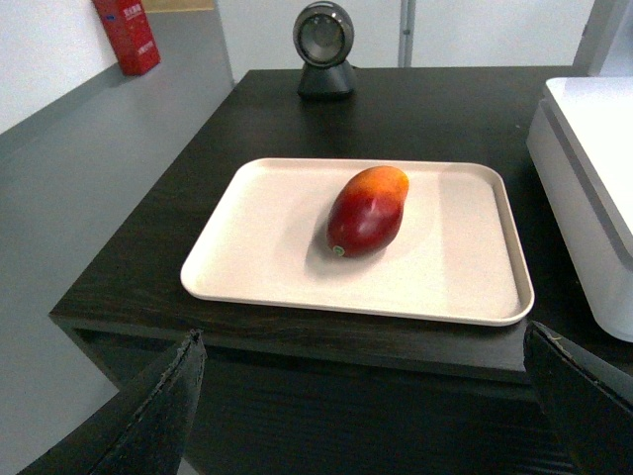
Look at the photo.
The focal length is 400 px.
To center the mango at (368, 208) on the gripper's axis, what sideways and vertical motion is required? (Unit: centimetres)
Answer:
Go 3.0 centimetres right and 7.7 centimetres down.
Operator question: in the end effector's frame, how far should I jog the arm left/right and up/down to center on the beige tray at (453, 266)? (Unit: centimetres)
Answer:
Move 10.8 centimetres right and 12.8 centimetres down.
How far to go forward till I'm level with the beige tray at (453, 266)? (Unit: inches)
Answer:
8.8 inches more.
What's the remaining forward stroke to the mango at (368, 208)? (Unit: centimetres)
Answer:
Looks like 24.0 centimetres.
